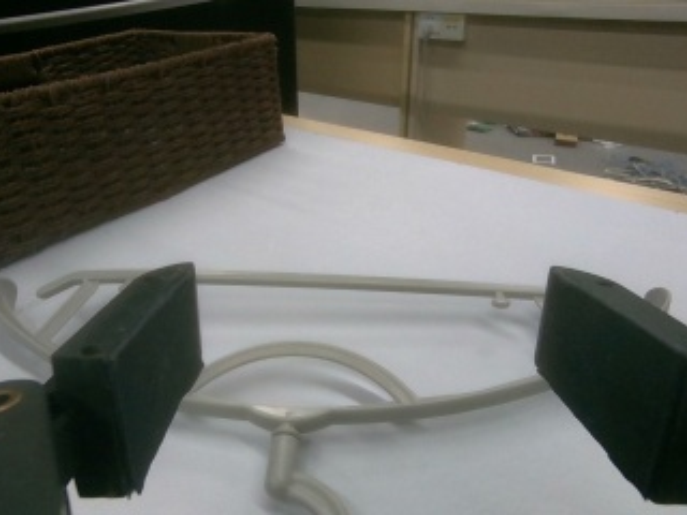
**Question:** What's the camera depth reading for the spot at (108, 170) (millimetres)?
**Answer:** About 395 mm.

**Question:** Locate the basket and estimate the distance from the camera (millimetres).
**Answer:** (65, 129), 358 mm

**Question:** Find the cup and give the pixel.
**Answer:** Cup not found.

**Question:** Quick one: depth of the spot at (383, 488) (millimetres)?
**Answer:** About 201 mm.

